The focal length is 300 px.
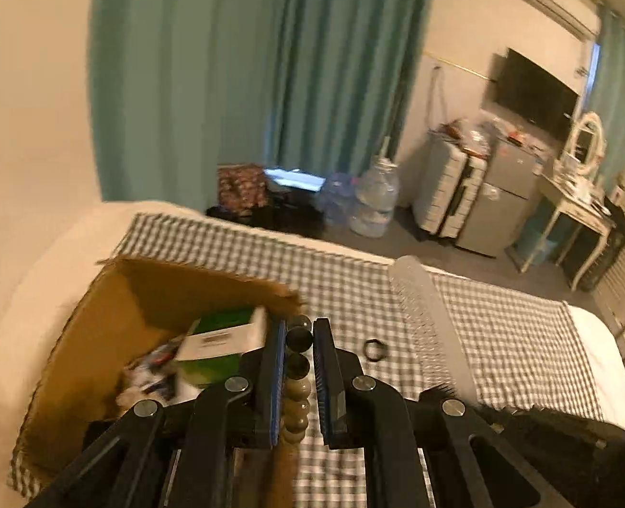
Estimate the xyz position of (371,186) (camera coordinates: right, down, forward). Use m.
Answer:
(0.325, -0.370, 1.574)

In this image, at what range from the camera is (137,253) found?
1.519 ft

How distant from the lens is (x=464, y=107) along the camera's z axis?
1.616 m

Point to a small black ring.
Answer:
[375,350]

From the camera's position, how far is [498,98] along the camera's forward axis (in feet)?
4.906

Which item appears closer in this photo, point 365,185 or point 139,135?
point 139,135

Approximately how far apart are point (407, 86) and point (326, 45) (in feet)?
1.930

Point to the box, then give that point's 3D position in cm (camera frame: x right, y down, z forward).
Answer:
(149, 293), at (-19.9, 4.9, 32.2)

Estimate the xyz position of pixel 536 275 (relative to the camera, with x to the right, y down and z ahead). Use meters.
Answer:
(1.743, 0.172, 1.801)

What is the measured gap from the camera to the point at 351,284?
0.521 metres

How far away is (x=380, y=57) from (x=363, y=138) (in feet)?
1.939

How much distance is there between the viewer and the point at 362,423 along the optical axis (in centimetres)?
6.8

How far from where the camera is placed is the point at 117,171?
67.1cm

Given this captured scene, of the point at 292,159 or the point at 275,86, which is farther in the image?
the point at 292,159

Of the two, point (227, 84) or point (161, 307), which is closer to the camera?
point (161, 307)

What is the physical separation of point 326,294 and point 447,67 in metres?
1.833

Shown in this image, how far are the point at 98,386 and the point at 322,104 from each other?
199.4 cm

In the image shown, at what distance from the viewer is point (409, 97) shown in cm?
166.5

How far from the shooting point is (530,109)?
56.58 inches
